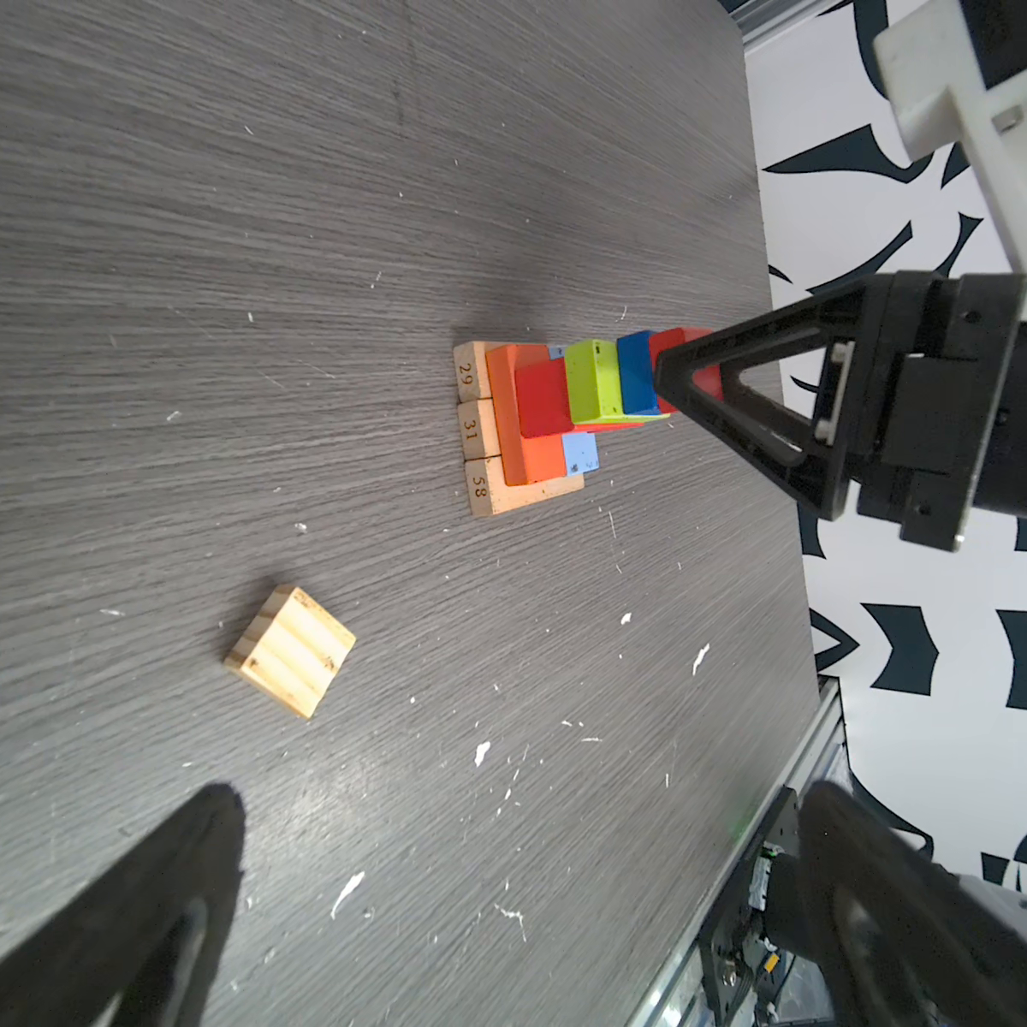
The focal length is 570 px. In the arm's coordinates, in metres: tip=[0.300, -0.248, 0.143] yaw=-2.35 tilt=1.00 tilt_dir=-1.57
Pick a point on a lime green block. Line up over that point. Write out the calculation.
Lime green block: at (592, 358)
Spot straight below the gripper: (202, 716)
Error right in the picture ~ 0.105 m
Error up in the picture ~ 0.119 m
Picture right, in the arm's axes = (cos(yaw), sin(yaw)) = (cos(-2.35), sin(-2.35)) = (-0.703, -0.711)
Picture up, in the arm's axes = (-sin(yaw), cos(yaw)) = (0.711, -0.703)
Move = error right * picture right + error up * picture up = 0.105 * (-0.703, -0.711) + 0.119 * (0.711, -0.703) = (0.011, -0.158) m
Target = tip + move = (0.300, -0.248) + (0.011, -0.158) = (0.311, -0.406) m
Distance to move = sqrt(0.011**2 + (-0.158)**2) = 0.158 m
Lined up before the move (within 0.02 m)? 0.158 >= 0.02, so no
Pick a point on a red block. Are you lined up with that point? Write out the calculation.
Red block: at (661, 344)
Spot straight below the gripper: (202, 716)
Error right in the picture ~ 0.119 m
Error up in the picture ~ 0.123 m
Picture right, in the arm's axes = (cos(yaw), sin(yaw)) = (cos(-2.35), sin(-2.35)) = (-0.703, -0.711)
Picture up, in the arm's axes = (-sin(yaw), cos(yaw)) = (0.711, -0.703)
Move = error right * picture right + error up * picture up = 0.119 * (-0.703, -0.711) + 0.123 * (0.711, -0.703) = (0.004, -0.171) m
Target = tip + move = (0.300, -0.248) + (0.004, -0.171) = (0.304, -0.419) m
Distance to move = sqrt(0.004**2 + (-0.171)**2) = 0.171 m
Lined up (within 0.02 m)? 0.171 >= 0.02, so no
